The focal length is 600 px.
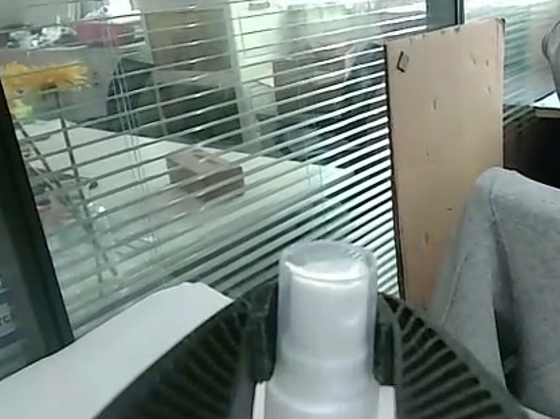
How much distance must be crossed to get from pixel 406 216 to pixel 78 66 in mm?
601

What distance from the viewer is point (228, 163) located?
0.921 meters

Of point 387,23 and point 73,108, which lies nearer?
point 73,108

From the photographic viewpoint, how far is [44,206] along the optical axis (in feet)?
2.424

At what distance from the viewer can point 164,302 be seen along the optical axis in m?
0.834

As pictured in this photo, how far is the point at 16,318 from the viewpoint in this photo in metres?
0.744

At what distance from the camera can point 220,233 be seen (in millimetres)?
945

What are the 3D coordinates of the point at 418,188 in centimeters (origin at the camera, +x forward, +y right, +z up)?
(108.5, 25.2, 3.8)

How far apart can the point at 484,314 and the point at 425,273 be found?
630 millimetres

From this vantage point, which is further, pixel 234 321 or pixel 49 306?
pixel 49 306

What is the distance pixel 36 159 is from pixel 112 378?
26.0cm

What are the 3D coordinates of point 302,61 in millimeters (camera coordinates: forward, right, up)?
(971, 37, 238)

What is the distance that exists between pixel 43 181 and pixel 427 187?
658mm

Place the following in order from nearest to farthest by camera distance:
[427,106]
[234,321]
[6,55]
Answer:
[234,321] → [6,55] → [427,106]

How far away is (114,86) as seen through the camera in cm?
76.8

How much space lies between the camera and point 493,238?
1.623ft

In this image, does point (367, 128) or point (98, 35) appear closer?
point (98, 35)

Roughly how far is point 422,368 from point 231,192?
0.841 m

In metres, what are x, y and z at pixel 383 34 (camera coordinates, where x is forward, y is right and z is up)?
(1.087, 0.187, 0.319)

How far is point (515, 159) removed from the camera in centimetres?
154.2

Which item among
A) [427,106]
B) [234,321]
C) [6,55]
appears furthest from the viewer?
[427,106]

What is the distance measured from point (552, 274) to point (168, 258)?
56.4 cm

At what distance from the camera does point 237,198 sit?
948 millimetres
